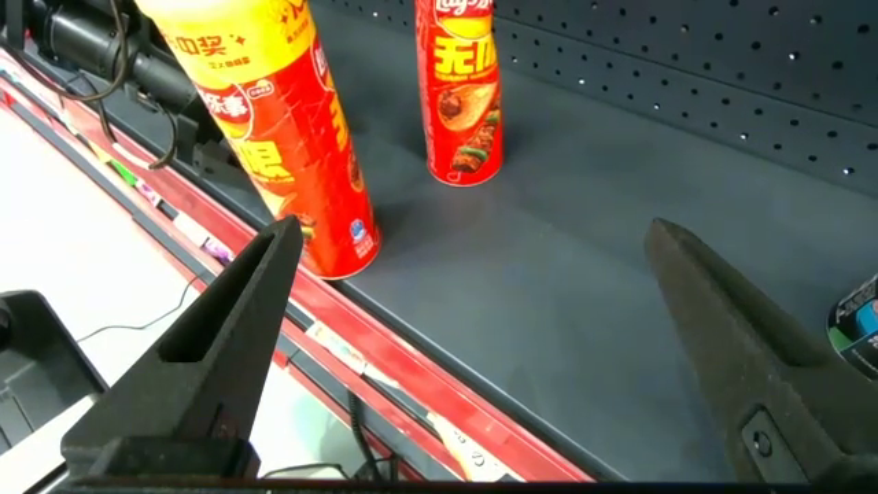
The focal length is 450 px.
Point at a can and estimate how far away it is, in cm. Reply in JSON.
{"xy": [458, 67], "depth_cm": 28.1}
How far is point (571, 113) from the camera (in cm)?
42.5
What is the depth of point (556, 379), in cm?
27.6
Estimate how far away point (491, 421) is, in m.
0.276
